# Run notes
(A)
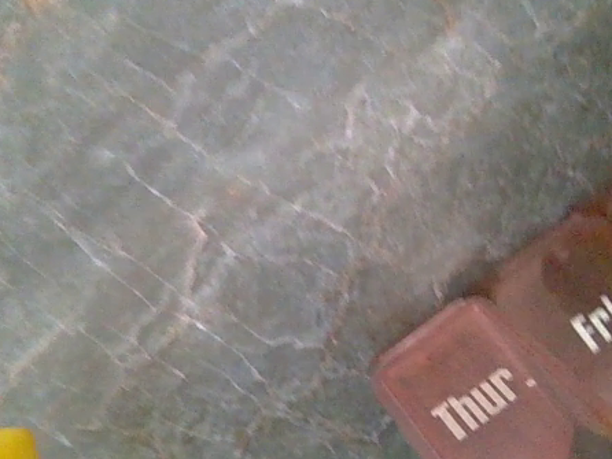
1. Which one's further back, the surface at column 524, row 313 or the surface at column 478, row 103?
The surface at column 478, row 103.
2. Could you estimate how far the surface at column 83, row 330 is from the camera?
0.126 metres.
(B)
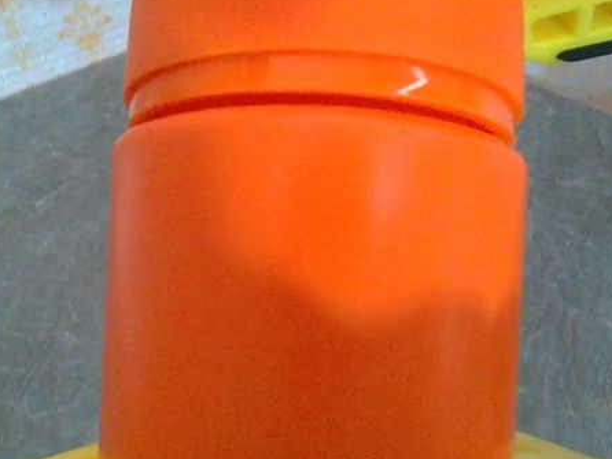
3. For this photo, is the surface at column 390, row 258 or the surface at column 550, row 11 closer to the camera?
The surface at column 390, row 258.
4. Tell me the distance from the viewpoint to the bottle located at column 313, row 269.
0.053 metres.
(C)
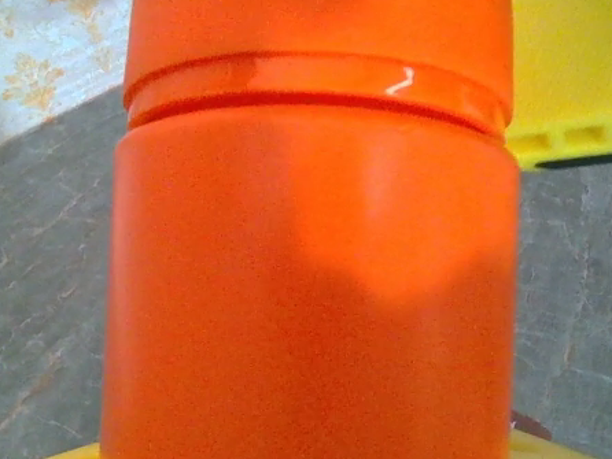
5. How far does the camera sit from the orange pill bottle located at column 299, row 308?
0.054 metres.
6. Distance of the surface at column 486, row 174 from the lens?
0.061 metres.
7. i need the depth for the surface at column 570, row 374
0.308 metres.
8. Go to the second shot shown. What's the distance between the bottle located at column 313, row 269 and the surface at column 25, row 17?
0.540 metres.
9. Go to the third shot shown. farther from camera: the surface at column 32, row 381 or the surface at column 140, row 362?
The surface at column 32, row 381.
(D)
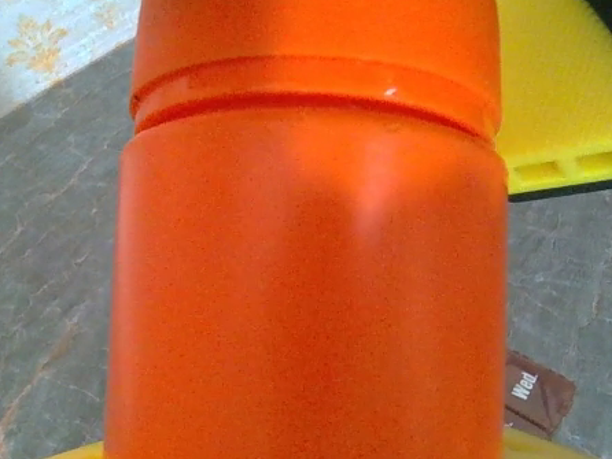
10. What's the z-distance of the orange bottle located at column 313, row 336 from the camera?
0.055 metres.
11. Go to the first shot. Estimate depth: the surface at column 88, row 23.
0.133 metres.
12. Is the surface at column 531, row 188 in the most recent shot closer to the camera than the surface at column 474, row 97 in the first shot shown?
Yes.
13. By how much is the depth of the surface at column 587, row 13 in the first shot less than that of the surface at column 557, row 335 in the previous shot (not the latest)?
0.194 metres.
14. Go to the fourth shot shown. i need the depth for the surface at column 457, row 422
0.060 metres.
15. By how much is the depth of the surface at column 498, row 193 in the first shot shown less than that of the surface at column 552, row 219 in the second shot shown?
0.301 metres.
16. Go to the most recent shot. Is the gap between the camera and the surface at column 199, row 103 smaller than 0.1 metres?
Yes.
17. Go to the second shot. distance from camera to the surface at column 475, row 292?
0.058 metres.
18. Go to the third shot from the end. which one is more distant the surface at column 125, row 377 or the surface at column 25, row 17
The surface at column 25, row 17.
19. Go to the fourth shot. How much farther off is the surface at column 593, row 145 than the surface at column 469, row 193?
0.032 metres.
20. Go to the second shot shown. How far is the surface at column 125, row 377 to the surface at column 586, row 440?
0.308 metres.
